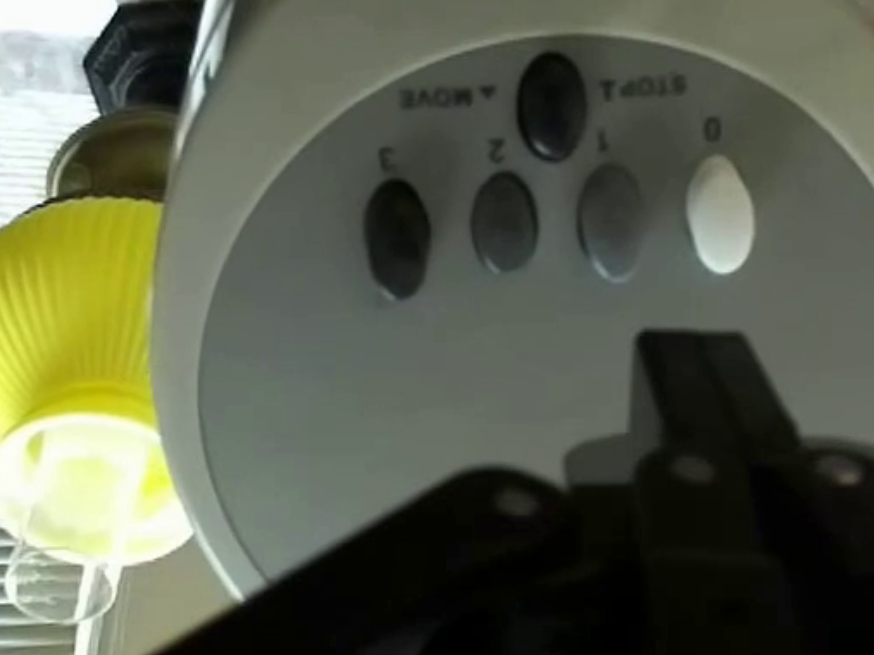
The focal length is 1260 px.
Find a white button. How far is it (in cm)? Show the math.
Position in the image: (717, 200)
Endpoints: (720, 155), (720, 273)
Size in the image = 273 - 155 = 118 px
Actual size ~ 1.9 cm
Depth = focal length * actual size / size in the image = 1260 * 1.9 / 118 = 20.3 cm
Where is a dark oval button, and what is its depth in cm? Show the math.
Position in the image: (550, 93)
Endpoints: (552, 54), (552, 161)
Size in the image = 161 - 54 = 107 px
Actual size ~ 1.7 cm
Depth = focal length * actual size / size in the image = 1260 * 1.7 / 107 = 20.0 cm
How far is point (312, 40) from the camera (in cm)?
19.3
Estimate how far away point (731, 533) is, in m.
0.115
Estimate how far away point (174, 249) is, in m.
0.203
